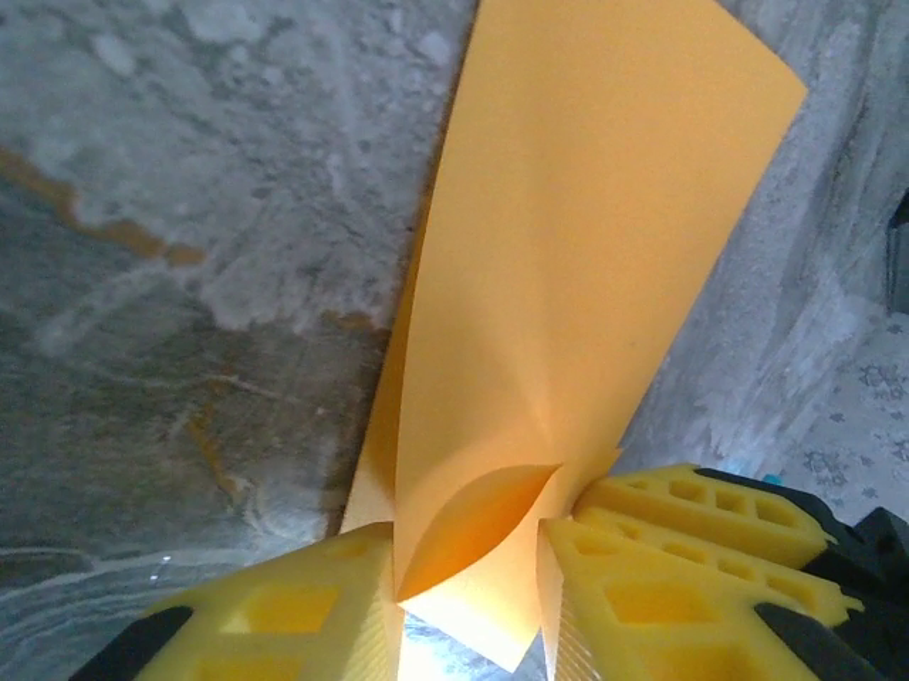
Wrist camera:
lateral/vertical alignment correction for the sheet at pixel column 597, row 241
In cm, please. 2.3 right; 4.4 up
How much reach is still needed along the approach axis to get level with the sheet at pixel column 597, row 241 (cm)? 3.1
